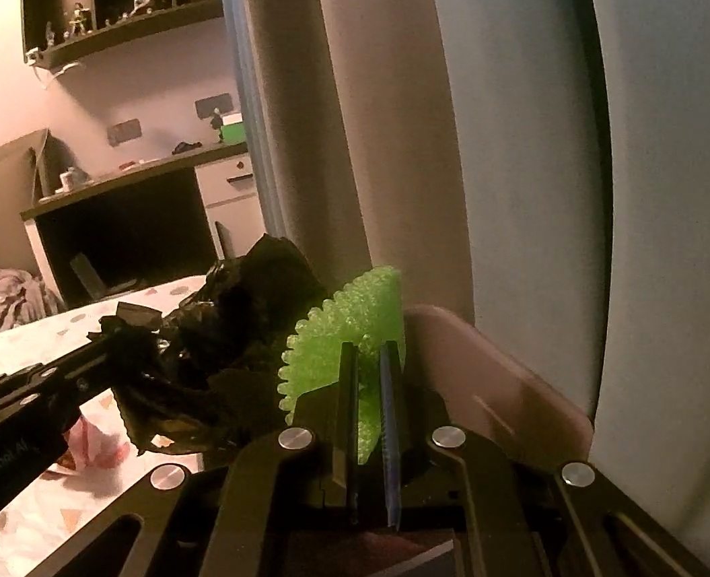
1. Is there a black bag in view?
Yes.
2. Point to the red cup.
I can't see the red cup here.
3. Judging by depth only, is pixel (x=271, y=520) nearer to the viewer than pixel (x=331, y=310)?
Yes.
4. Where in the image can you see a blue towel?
I can't find the blue towel in this picture.
